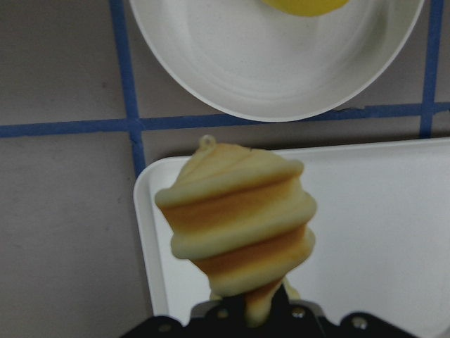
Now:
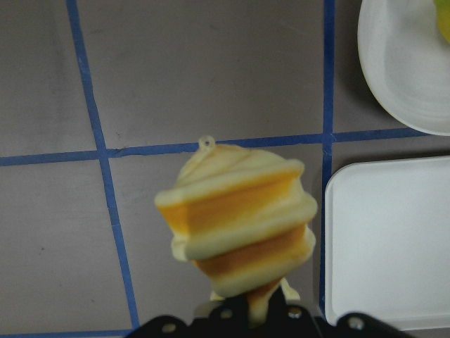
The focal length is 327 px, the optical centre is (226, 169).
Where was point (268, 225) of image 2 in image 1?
moved
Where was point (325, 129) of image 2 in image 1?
[129, 114]
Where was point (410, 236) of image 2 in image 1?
hidden
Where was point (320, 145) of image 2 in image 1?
[127, 133]
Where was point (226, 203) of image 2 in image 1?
moved
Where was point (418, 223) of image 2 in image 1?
hidden
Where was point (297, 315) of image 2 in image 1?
on the gripper
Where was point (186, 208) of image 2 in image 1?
moved
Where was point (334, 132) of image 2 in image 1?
[141, 117]
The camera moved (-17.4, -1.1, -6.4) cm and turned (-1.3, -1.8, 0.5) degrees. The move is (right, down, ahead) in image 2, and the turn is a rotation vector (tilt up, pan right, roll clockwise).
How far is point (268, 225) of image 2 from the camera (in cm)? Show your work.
Same point in image 1: it moved, so can't triangulate
Depth by eye ≈ 11.3 cm
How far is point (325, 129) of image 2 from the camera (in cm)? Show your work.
Same point in image 1: (129, 114)
Lens distortion: small
Corrected for the turn = (129, 114) rotated by (1.3, 1.8, -0.5) degrees = (139, 108)
Disparity in x = 139 − 325 = -186 px
Pixels from centre = 139 − 226 = -87 px
Depth = (focal length × move right − pixels from centre × move ahead) / disparity = (327 × (-17.4) − (-87) × (-6.4)) / (-186) = (-5689.8 − 556.8) / (-186) = -6246.6 / (-186) = 33.6 cm
